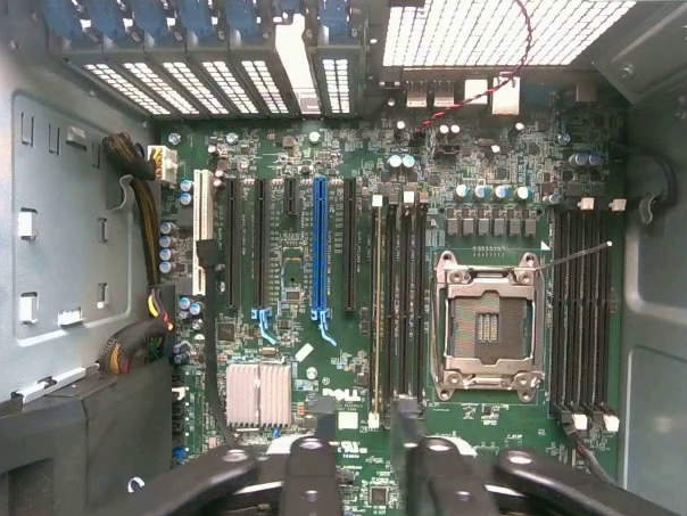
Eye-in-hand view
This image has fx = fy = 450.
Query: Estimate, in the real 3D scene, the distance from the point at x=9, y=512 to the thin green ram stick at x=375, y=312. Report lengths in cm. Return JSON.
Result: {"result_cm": 21}
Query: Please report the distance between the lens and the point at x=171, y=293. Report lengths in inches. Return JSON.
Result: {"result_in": 12}
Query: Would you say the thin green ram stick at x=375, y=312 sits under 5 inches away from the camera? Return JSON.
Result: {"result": false}
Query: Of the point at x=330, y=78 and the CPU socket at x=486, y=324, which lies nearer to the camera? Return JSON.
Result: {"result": "point at x=330, y=78"}
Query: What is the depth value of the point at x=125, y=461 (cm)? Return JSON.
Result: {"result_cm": 24}
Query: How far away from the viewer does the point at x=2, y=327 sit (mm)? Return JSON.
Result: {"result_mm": 185}
